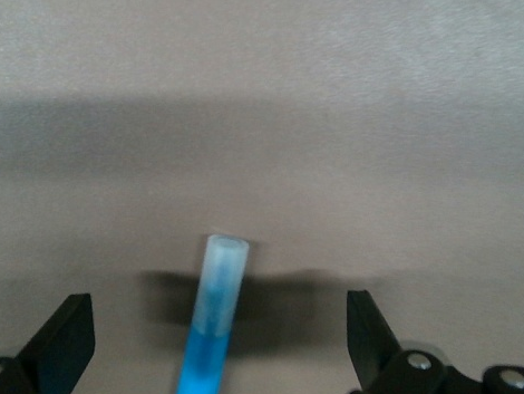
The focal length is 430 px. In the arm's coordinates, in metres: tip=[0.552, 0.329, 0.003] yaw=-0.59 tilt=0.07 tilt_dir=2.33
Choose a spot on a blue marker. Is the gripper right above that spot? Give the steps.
Blue marker: pixel (225, 257)
Spot straight below the gripper: (220, 299)
Gap right in the image ≈ 0.002 m
Gap up in the image ≈ 0.018 m
Image right, in the arm's axes = (cos(yaw), sin(yaw)) = (cos(-0.59), sin(-0.59)) = (0.831, -0.556)
Image up, in the arm's axes = (-sin(yaw), cos(yaw)) = (0.556, 0.831)
Move = gap right × image right + gap up × image up = 0.002 × (0.831, -0.556) + 0.018 × (0.556, 0.831) = (0.012, 0.014) m
Target = tip + move = (0.552, 0.329) + (0.012, 0.014) = (0.564, 0.343) m
Distance to move = √(0.012² + 0.014²) = 0.018 m
Lined up (within 0.02 m)? 0.018 < 0.02, so yes
